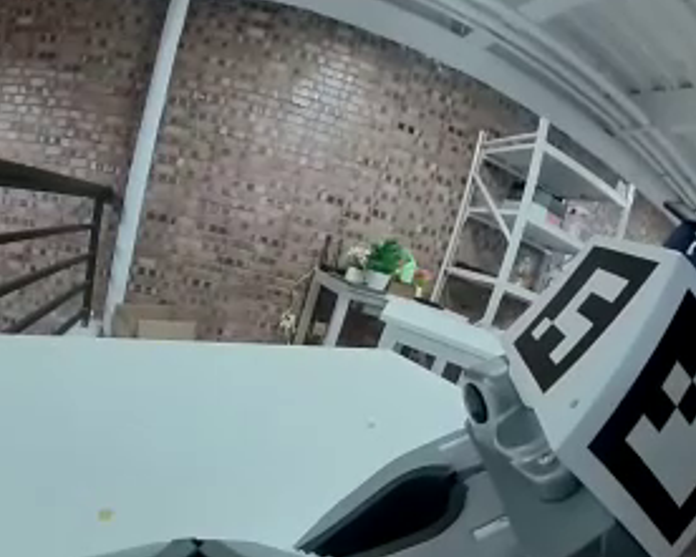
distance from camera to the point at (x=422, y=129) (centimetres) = 280.3
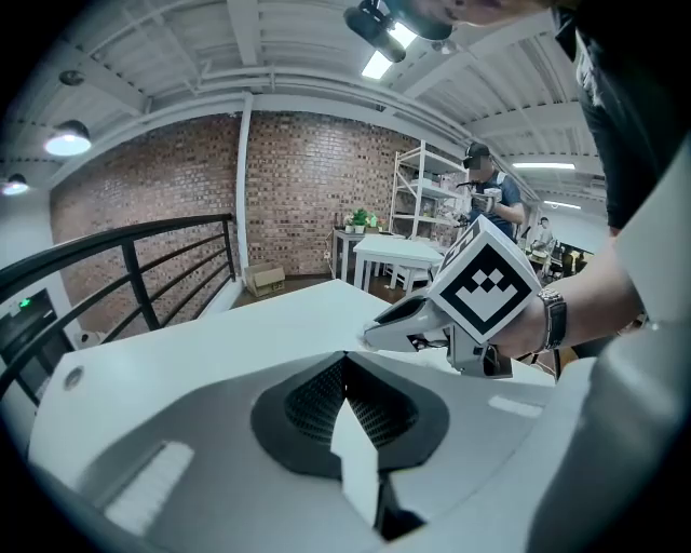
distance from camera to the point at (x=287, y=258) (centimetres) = 229.3
